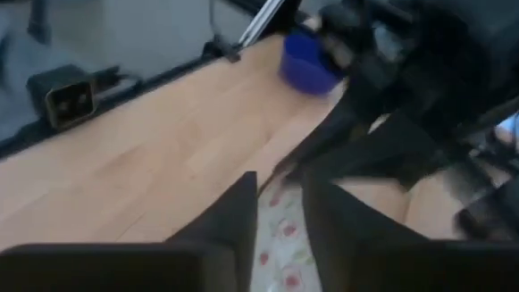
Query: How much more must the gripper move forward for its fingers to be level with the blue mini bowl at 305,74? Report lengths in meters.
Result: 0.350 m more.
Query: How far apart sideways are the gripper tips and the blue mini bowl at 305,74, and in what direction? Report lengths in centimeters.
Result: For the blue mini bowl at 305,74: 6.6 cm to the right.
